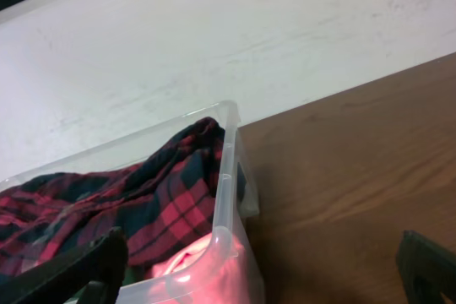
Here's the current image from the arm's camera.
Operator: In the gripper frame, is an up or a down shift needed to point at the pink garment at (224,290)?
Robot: down
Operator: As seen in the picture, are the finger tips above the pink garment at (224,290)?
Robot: yes
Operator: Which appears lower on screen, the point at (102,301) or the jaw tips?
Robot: the point at (102,301)
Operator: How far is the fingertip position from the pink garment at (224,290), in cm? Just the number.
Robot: 10.0
